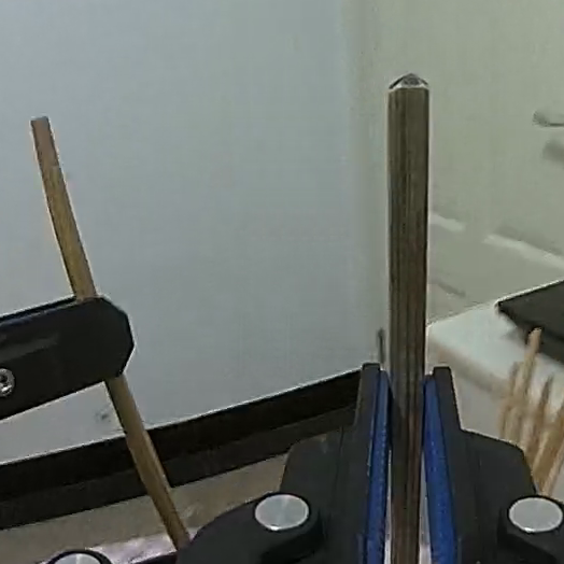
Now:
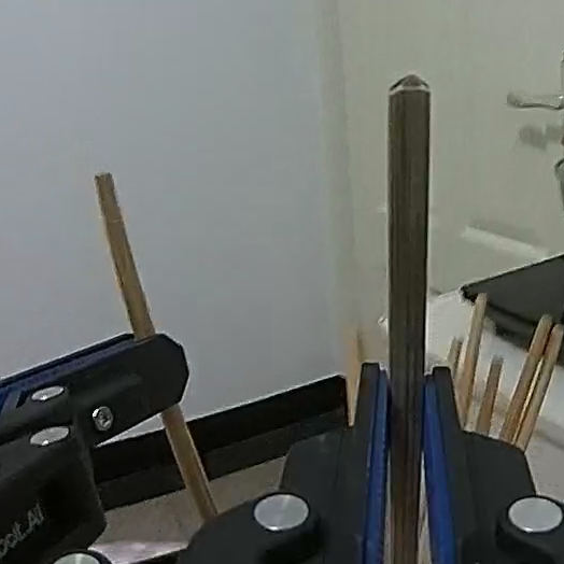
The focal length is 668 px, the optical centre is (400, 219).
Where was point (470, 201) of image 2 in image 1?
[495, 211]
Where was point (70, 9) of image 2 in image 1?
[108, 13]
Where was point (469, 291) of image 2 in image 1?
[505, 306]
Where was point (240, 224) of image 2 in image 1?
[269, 224]
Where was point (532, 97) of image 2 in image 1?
[557, 116]
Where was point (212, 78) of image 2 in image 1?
[246, 83]
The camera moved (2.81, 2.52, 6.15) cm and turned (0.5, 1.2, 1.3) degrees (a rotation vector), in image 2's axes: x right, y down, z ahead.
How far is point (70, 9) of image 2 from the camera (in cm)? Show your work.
Match in image 1: (108, 13)
Lens distortion: too large to triangulate
Estimated depth ~ 133.2 cm
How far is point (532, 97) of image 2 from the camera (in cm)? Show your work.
Match in image 1: (557, 116)
Lens distortion: small
Corrected for the turn = (557, 116) rotated by (-0.5, -1.2, -1.3) degrees = (540, 119)
Parallax in y = 119 - 97 = 22 px
Pixels from centre = 119 - 219 = -100 px
Depth = (focal length * move down - pixels from centre * move ahead) / parallax = (668 * 2.52 - (-100) * 6.15) / 22 = (1683.36 - (-615)) / 22 = 2298.36 / 22 = 104.5 cm
